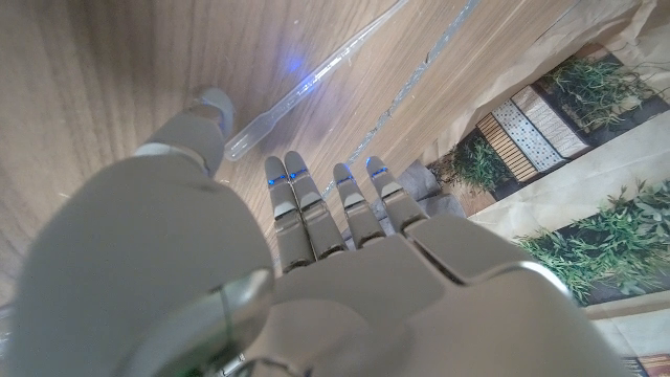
- the spot at (327, 132) depth value: 22 cm
- the spot at (239, 38) z distance from camera: 11 cm
- camera range to the spot at (354, 104): 21 cm
- sensor-to-spot at (500, 192) distance: 41 cm
- estimated depth of the spot at (53, 109): 9 cm
